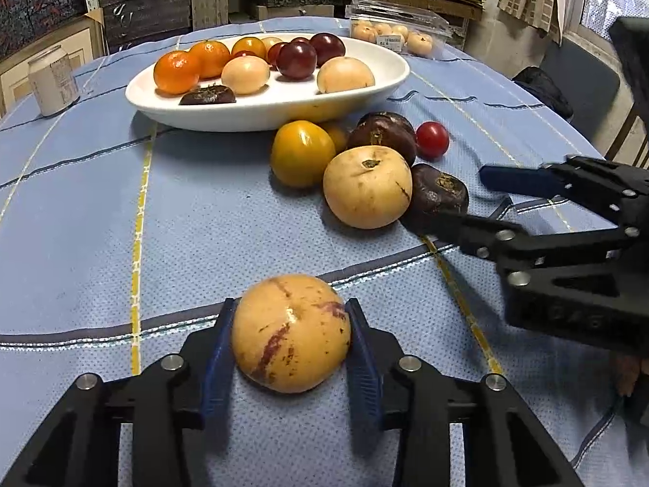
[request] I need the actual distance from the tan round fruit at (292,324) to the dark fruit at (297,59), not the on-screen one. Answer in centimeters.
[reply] 23.8 centimeters
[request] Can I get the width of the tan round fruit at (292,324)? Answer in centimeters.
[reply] 4.1 centimeters
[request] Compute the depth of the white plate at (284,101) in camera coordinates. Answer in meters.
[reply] 0.153 meters
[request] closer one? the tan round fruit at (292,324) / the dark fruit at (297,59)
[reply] the tan round fruit
